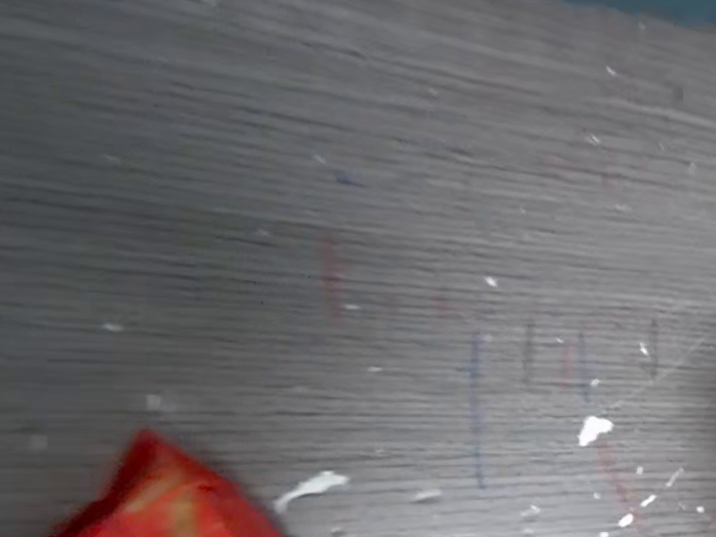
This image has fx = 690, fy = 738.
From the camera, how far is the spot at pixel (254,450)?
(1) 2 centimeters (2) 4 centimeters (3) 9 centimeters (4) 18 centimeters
4
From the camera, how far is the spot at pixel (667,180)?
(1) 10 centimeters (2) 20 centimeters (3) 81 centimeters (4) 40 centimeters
2
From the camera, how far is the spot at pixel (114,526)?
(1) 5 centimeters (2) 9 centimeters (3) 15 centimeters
3
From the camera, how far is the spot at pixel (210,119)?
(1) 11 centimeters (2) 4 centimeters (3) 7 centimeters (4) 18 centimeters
4
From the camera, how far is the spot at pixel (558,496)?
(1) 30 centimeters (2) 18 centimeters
2
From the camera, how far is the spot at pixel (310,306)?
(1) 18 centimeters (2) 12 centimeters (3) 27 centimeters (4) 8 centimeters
1
